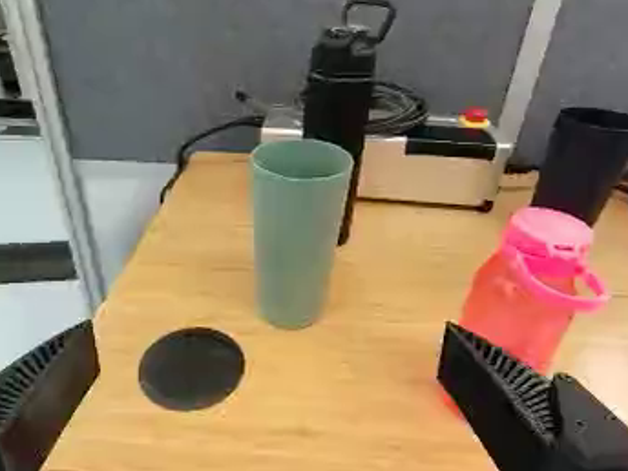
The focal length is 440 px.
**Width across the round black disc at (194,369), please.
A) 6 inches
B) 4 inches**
B

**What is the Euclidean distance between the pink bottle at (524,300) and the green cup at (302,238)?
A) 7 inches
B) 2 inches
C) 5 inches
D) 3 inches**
A

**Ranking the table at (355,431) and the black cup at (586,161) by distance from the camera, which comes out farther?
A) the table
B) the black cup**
B

